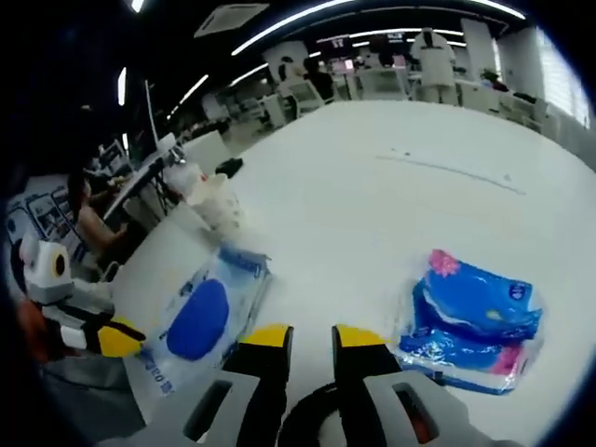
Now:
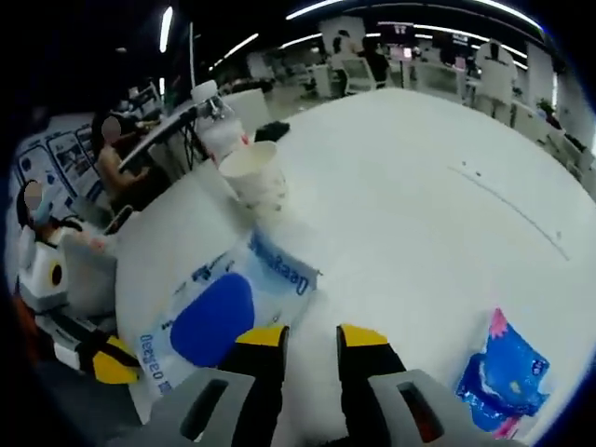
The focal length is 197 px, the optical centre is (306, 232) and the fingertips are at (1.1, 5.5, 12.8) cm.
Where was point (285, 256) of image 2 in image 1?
[243, 253]
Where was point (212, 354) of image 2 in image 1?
[201, 345]
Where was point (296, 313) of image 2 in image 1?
[255, 294]
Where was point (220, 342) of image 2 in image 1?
[206, 335]
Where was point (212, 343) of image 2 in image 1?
[201, 337]
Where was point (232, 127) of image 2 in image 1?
[191, 168]
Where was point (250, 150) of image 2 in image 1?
[207, 183]
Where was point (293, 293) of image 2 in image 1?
[252, 279]
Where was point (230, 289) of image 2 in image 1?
[208, 293]
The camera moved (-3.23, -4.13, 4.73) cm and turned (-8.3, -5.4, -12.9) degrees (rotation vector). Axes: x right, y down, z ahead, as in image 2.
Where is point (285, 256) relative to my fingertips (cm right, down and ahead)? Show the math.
Same point in image 1: (243, 253)
Lens distortion: small
Without the rotation = (243, 253) rotated by (8.3, 5.4, 12.9) degrees = (263, 212)
Disparity in y = 212 − 256 = -44 px
Pixels from centre = 212 − 232 = -20 px
Depth = (focal length × move down − pixels from centre × move ahead) ÷ disparity = (197 × (-4.13) − (-20) × 4.73) ÷ (-44) = (-813.61 − (-94.6)) ÷ (-44) = -719.01 ÷ (-44) = 16.3 cm
Right of the camera = (x − centre x) × depth ÷ focal length = (285 − 306) × 16.3 ÷ 197 = -1.7 cm
Down from the camera = (y − centre y) × depth ÷ focal length = (256 − 232) × 16.3 ÷ 197 = 2.0 cm
From the fingertips = (right, down, depth) − fingertips = (-1.7, 2.0, 16.3) − (1.1, 5.5, 12.8) = (-2.8, -3.5, 3.5) cm
Between the fingers? no
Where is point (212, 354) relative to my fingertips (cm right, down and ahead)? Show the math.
Same point in image 1: (201, 345)
Lens distortion: too large to triangulate
Depth ≈ 13.5 cm
Right of the camera ≈ -8.3 cm
Down from the camera ≈ 10.7 cm
From the fingertips = (right, down, depth) − fingertips = (-8.3, 10.7, 13.5) − (1.1, 5.5, 12.8) = (-9.4, 5.2, 0.7) cm
Between the fingers? no
